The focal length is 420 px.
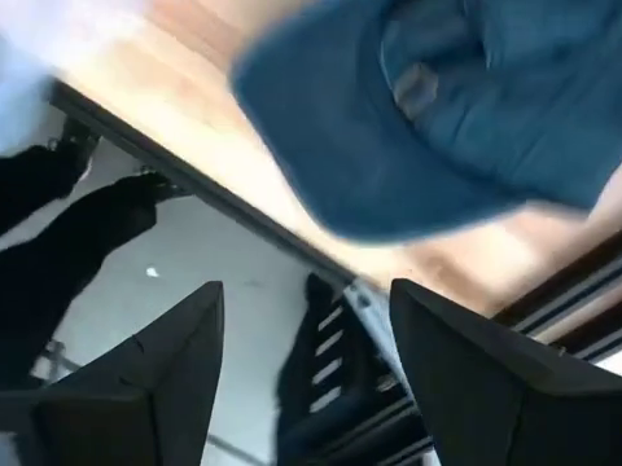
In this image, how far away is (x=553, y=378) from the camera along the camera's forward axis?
64 millimetres

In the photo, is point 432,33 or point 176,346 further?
point 432,33

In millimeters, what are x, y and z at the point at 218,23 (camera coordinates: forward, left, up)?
(248, 56, 127)

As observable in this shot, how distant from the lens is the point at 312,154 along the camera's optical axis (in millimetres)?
289

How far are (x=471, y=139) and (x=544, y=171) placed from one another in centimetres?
5.1

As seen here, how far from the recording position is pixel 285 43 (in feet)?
0.826

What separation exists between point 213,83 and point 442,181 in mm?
166

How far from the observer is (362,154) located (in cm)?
28.6

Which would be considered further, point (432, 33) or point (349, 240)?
point (349, 240)

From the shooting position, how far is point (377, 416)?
430 mm

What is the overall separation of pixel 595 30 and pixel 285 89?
171 millimetres

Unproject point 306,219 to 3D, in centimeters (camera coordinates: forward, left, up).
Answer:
(32.2, 0.4, 1.1)

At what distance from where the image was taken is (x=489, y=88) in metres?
0.253

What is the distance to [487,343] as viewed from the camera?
0.245 feet

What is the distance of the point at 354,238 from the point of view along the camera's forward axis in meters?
0.317

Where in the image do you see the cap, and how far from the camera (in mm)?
(472, 104), 257 mm

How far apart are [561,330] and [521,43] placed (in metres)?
0.231

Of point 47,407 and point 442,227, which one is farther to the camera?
point 442,227
